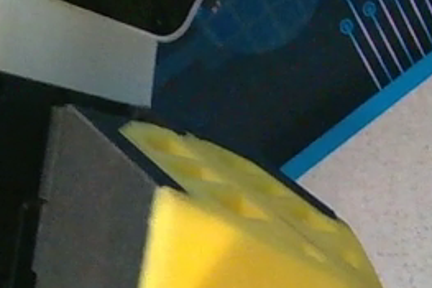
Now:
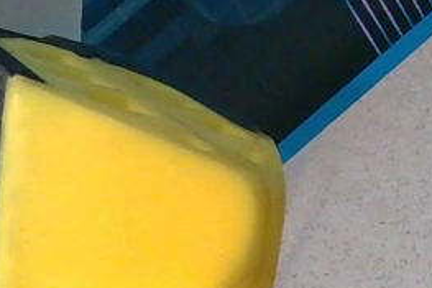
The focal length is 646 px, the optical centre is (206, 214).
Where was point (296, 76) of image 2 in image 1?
[298, 105]
